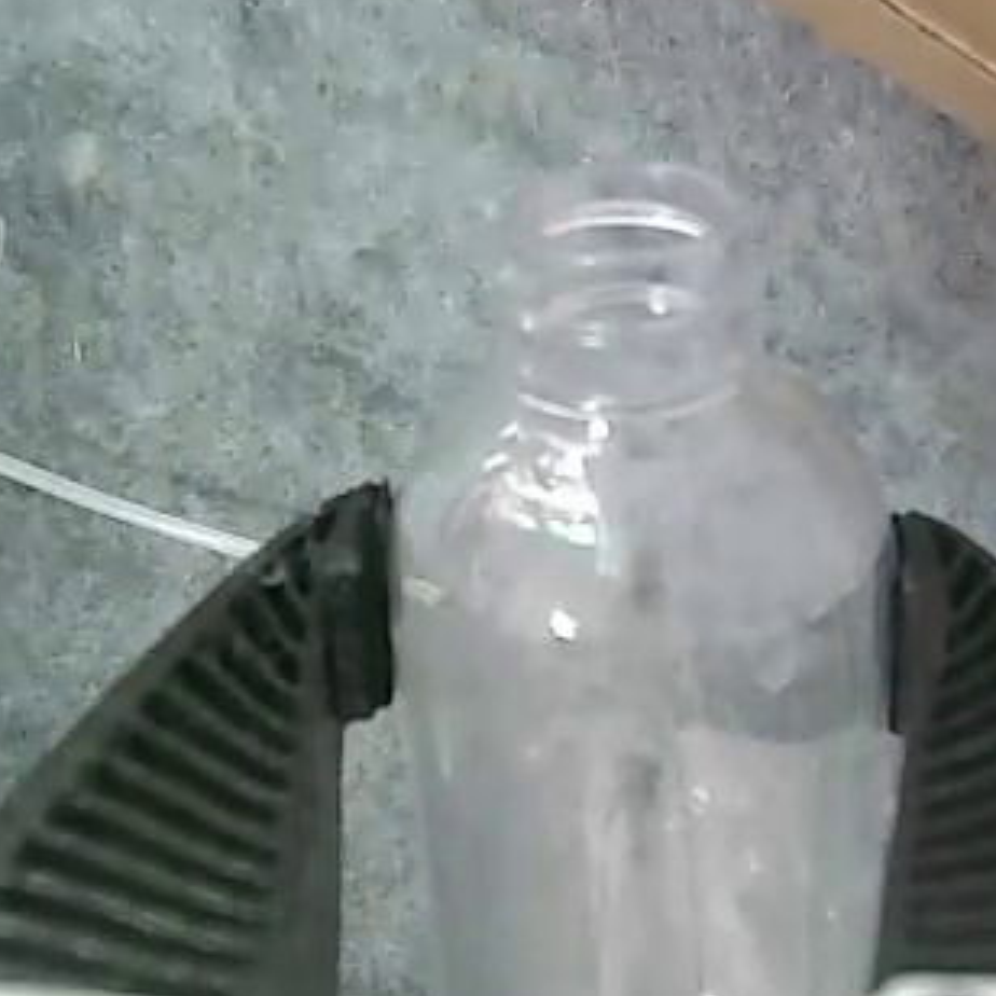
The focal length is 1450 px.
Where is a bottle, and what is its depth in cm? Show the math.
Position in the image: (638, 535)
Edge pixels: (399, 628), (881, 628)
Size in pixels = 881 − 399 = 482 px
Physical size ≈ 4.3 cm
Depth = focal length × physical size / size in pixels = 1450 × 4.3 / 482 = 12.9 cm
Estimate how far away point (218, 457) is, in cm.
23.8
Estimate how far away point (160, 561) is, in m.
0.238
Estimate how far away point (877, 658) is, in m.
0.131
